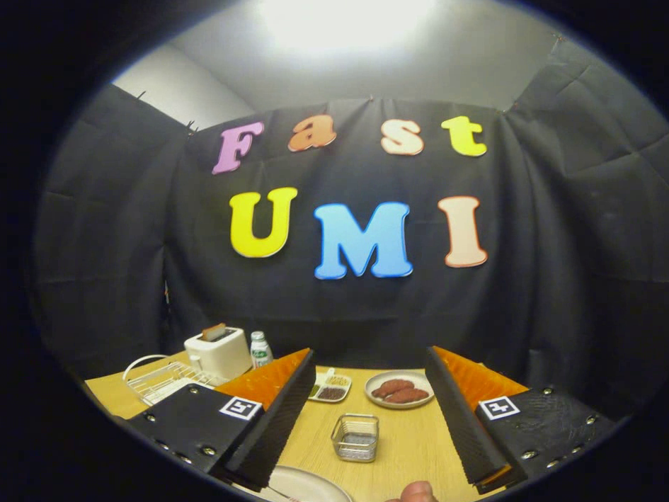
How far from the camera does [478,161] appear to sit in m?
0.754

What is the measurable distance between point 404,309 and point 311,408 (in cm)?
49.4

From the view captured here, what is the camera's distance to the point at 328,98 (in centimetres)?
96.8

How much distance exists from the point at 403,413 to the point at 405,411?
0.041ft

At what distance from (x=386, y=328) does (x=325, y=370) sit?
277 mm

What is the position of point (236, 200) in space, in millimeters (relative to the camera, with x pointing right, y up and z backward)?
(-434, 254, -933)

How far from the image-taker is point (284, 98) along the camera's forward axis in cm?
106.7

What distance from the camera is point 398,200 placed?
2.636 feet

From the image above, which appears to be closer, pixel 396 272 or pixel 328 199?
pixel 396 272

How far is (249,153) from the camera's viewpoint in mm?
956

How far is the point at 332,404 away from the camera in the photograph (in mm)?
466

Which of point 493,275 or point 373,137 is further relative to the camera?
point 373,137

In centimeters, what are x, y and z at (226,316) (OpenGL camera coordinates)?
(-47.6, -31.1, -89.0)

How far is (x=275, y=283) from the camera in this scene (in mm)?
859

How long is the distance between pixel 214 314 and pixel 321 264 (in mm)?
565

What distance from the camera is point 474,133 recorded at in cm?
76.6
